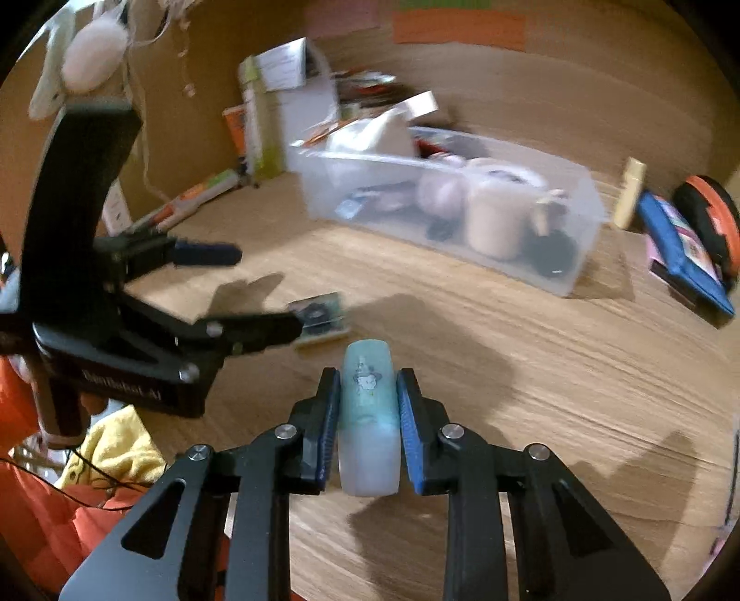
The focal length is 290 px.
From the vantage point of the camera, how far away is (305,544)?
86 mm

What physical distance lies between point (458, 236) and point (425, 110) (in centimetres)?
23.1

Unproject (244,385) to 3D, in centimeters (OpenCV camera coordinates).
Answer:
(-6.8, 4.4, 14.7)

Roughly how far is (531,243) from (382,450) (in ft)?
0.541

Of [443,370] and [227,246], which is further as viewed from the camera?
[227,246]

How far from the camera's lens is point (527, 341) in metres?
0.155

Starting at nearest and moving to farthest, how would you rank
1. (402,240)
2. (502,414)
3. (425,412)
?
(425,412)
(502,414)
(402,240)

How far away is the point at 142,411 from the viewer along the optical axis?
13.1cm

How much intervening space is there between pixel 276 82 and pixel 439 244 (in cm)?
33.9

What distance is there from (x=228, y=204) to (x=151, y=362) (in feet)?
1.133

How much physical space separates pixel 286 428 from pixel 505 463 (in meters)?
0.065

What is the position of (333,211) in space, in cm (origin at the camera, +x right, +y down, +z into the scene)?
(-3.1, -9.2, 26.4)

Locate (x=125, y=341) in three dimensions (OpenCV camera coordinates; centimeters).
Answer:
(-8.5, 1.2, 7.4)

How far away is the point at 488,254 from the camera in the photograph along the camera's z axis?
0.657ft

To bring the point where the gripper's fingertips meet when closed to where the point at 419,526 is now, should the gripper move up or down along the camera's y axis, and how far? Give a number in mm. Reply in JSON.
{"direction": "down", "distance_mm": 54}

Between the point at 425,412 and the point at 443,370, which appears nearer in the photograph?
the point at 425,412

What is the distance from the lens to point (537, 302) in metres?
0.179

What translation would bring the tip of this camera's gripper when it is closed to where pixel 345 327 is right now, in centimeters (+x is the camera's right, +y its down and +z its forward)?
(-1.3, -2.5, 3.4)

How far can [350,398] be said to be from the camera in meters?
0.110

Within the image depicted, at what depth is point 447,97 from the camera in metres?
0.336

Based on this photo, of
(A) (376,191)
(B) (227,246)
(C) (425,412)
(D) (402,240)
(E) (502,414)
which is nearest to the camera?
(C) (425,412)

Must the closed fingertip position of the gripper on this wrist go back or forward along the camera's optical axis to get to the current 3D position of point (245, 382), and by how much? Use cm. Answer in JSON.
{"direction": "forward", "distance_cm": 1.9}

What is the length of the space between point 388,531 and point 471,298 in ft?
0.494

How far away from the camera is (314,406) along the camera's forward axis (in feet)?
0.301

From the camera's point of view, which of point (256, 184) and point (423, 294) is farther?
point (256, 184)

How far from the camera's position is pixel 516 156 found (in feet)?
0.834

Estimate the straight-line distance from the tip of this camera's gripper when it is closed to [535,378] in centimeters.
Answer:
9.5
